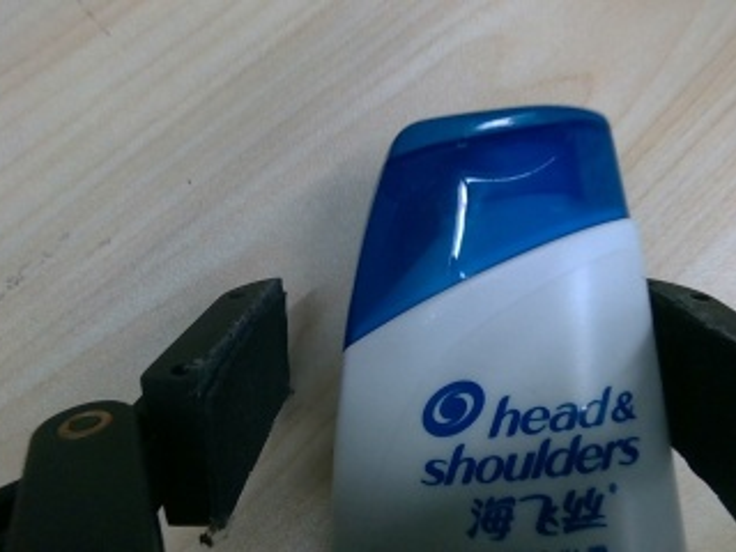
what is the distance from camera to the surface at (336, 111) minus the distance to the blue cap at (497, 196)
Use cm. Return JSON.
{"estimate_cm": 3.8}
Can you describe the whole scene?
A white bottle with a glossy blue cap and blue head & shoulders lettering, with Chinese characters below it, is on a pale wood-grain surface. Black gripper fingers reach in from the left and right, on either side of the bottle. The rest of the surface is mostly bare, with a few faint dark marks on the left.
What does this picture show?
A white head & shoulders bottle with a blue cap sits between the black jaws of a gripper, over a light wood-grain surface.
